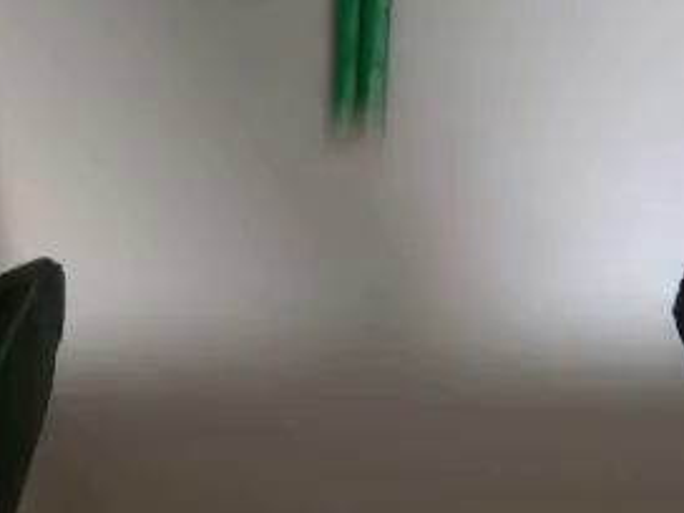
Q: Guess how far pixel (164, 446) is from the lens. Give it in cm.
A: roughly 27.9 centimeters
Q: Which object has the greater depth, pixel (554, 3) or pixel (368, 481)?
A: pixel (368, 481)
Q: what depth is pixel (350, 154) at
Give it in cm.
A: roughly 24.7 centimeters
Q: How far from the camera would you say pixel (222, 84) is in cm?
A: roughly 24.2 centimeters
Q: how far between pixel (222, 84) and pixel (164, 446)
Give it in cm.
A: roughly 12.4 centimeters
Q: What's the depth of pixel (287, 453) in this frame in cm?
A: roughly 27.7 centimeters
Q: What is the Euclidean distance between pixel (368, 481) and pixel (554, 3) in cm?
A: roughly 15.9 centimeters
